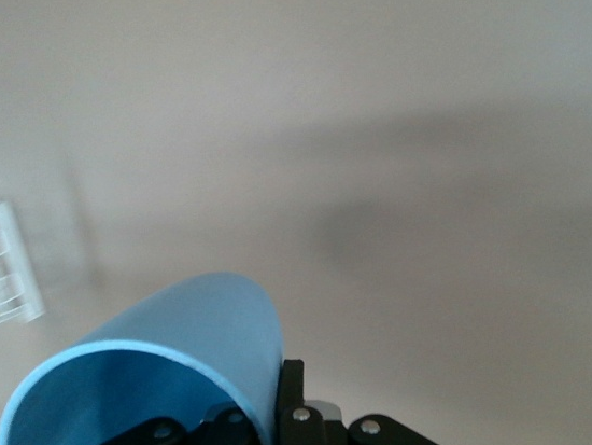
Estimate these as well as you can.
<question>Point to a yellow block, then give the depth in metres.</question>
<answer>Not found.</answer>
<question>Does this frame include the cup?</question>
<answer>Yes.</answer>
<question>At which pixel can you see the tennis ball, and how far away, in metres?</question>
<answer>Tennis ball not found.</answer>
